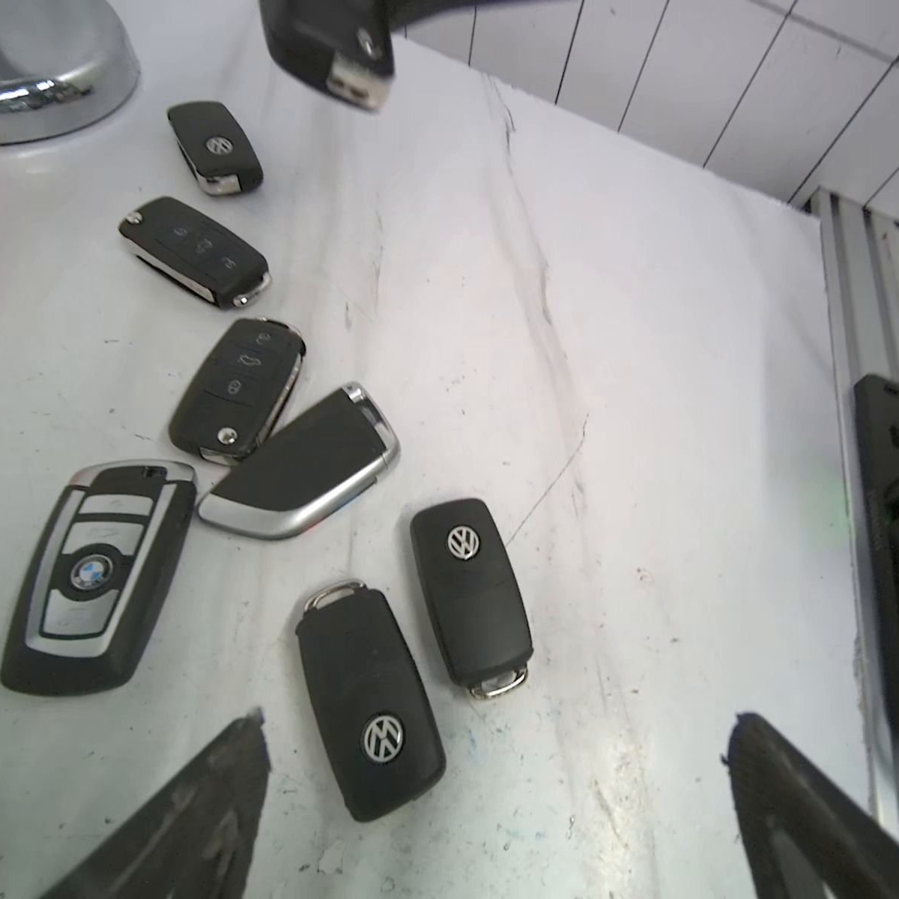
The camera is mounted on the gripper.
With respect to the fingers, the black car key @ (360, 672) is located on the left.
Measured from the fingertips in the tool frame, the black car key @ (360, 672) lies 1.6 inches to the left, 1.7 inches down and 2.1 inches forward.
